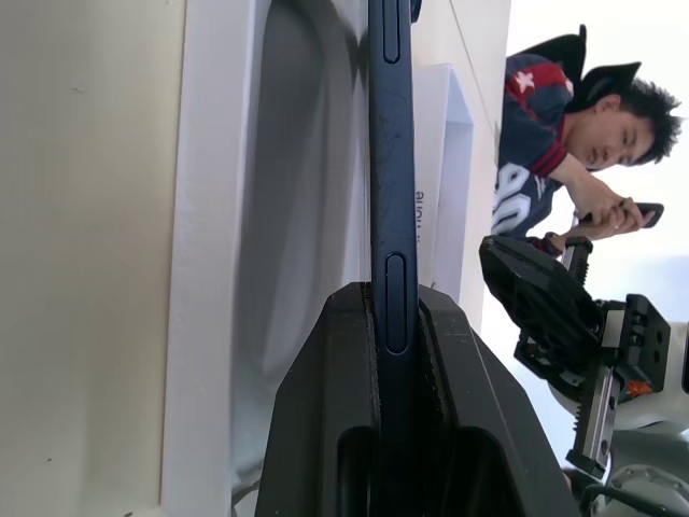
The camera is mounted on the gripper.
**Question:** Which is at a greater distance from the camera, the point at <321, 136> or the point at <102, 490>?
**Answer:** The point at <321, 136>.

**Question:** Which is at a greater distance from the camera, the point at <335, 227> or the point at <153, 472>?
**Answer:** The point at <335, 227>.

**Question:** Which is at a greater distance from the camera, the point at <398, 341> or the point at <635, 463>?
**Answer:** The point at <635, 463>.

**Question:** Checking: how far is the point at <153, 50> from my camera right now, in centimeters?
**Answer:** Approx. 9.5 cm.

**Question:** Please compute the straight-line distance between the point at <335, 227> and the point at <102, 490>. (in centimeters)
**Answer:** Approx. 10.1 cm.

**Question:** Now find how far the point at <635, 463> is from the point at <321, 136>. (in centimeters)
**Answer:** Approx. 28.9 cm.

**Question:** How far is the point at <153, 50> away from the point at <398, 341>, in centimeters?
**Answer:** Approx. 8.4 cm.

